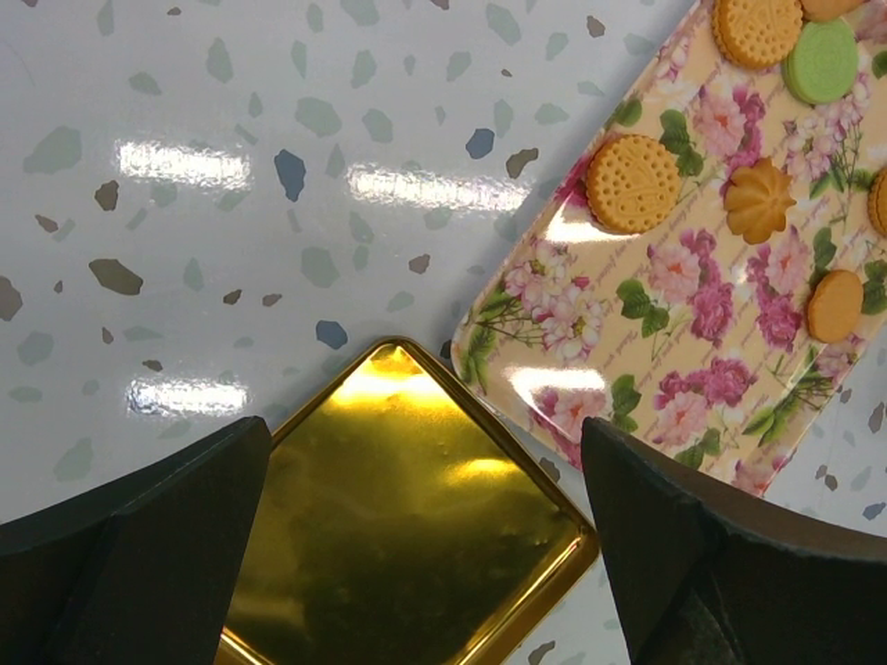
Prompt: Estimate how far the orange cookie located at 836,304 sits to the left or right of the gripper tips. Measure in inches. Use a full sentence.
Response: The side offset from the fingertips to the orange cookie located at 836,304 works out to 9.1 in right.

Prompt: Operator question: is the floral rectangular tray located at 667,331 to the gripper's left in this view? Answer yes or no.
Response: No

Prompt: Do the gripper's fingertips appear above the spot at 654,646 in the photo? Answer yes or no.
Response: Yes.

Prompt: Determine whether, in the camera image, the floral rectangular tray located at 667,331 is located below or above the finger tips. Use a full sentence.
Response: The floral rectangular tray located at 667,331 appears above the finger tips in the camera image.

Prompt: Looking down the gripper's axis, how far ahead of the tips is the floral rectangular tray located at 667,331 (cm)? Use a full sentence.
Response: The fingertips would draw even with the floral rectangular tray located at 667,331 after a forward move of 11.5 cm.

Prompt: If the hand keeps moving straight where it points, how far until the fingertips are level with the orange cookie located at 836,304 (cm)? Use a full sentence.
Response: The fingertips would draw even with the orange cookie located at 836,304 after a forward move of 13.9 cm.

